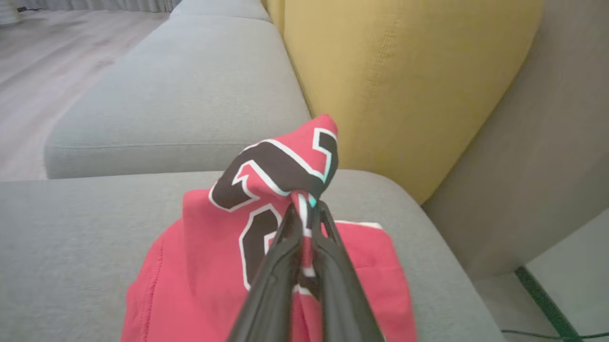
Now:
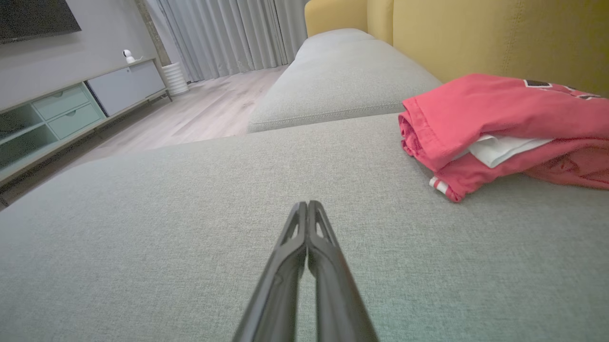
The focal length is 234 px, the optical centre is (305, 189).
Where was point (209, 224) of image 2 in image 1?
out of view
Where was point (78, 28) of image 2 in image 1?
out of view
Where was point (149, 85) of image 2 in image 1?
out of view
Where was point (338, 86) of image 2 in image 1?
[185, 103]
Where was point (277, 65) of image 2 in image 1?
[158, 10]
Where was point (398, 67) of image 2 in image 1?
[267, 85]
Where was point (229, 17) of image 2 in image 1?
out of view
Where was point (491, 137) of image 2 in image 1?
out of view
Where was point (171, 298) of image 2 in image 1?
out of view
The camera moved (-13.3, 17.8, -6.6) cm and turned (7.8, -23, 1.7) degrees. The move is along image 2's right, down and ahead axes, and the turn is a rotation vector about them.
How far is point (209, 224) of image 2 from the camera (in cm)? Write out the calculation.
Same point in image 1: out of view, so can't triangulate
Estimated depth ≈ 24.1 cm
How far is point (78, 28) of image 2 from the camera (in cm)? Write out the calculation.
Same point in image 1: out of view, so can't triangulate
Estimated depth ≈ 197.7 cm
